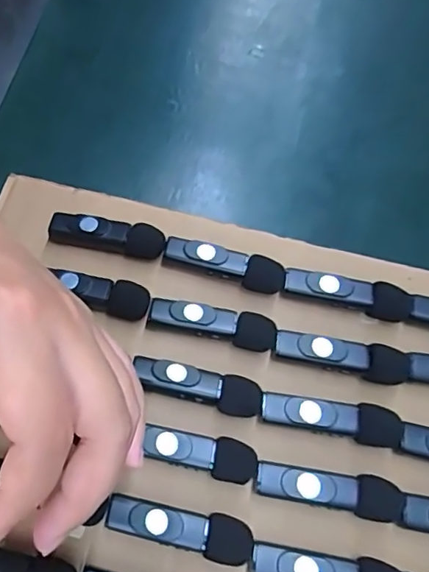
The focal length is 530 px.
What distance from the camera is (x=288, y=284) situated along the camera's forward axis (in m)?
0.292

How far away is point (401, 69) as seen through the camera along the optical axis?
0.400 metres

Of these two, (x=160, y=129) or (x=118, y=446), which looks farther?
(x=160, y=129)

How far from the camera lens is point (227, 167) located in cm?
35.8

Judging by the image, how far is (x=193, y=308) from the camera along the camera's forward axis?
0.275m

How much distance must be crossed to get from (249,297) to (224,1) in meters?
0.254

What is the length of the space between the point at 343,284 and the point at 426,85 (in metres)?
0.197

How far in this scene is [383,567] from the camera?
0.253 m

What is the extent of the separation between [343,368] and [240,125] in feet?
0.598

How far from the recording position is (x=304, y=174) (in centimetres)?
36.3

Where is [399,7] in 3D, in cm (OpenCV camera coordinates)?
(13.9, -21.6, 42.7)

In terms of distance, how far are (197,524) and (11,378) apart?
0.428 feet

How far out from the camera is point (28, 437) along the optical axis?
0.152m

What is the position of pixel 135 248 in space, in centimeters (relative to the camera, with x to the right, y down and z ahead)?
(-4.5, -2.1, 29.1)

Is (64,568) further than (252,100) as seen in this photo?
No

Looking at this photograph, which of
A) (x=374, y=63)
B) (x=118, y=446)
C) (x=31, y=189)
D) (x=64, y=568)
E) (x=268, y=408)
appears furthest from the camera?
(x=374, y=63)

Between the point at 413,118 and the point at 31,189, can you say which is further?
the point at 413,118

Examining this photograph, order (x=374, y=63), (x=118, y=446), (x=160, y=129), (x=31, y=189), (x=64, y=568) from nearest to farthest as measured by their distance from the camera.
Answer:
(x=118, y=446) → (x=64, y=568) → (x=31, y=189) → (x=160, y=129) → (x=374, y=63)

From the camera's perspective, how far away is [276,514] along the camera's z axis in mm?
265

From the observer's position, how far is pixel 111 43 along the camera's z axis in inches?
14.81

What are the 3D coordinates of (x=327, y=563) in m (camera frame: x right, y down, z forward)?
(0.046, 0.119, 0.246)

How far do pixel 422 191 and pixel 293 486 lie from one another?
8.39 inches

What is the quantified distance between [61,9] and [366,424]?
35.1cm
